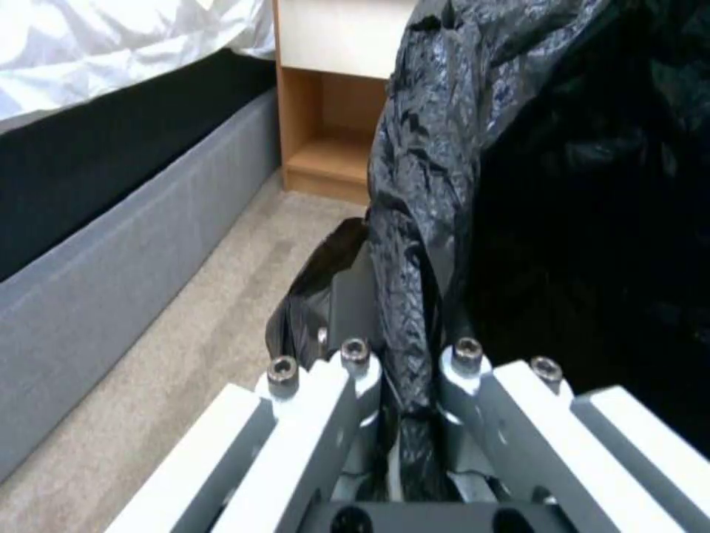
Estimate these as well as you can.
- I need to know: is the spot at pixel (389,131) nearer the camera than the spot at pixel (688,306) is? Answer yes or no.
- yes
- Which is nearest the camera out of the spot at pixel (258,346) and the spot at pixel (617,378)?
- the spot at pixel (617,378)
- Guess how far the spot at pixel (289,156) is from the lens. Use cm.
- 107.5 cm
- need distance the spot at pixel (688,306) to the spot at pixel (389,131)
Use cm.
- 18.6 cm
- Can you tell how far the spot at pixel (249,149) is from the camera? Use cm.
- 99.1 cm
